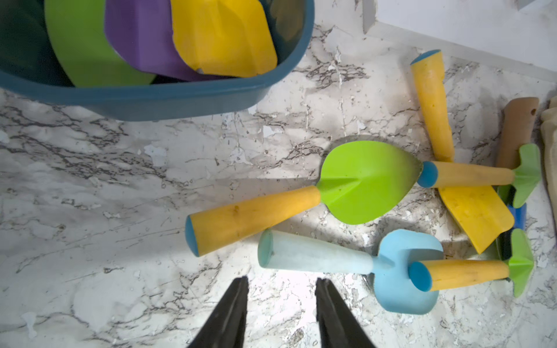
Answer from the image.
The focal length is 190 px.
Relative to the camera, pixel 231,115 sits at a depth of 16.3 centimetres.
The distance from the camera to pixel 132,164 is 14.2 centimetres.
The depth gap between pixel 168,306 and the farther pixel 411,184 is 4.9 centimetres.
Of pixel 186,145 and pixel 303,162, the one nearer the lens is pixel 186,145.
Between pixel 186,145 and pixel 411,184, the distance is 20.9 centimetres.
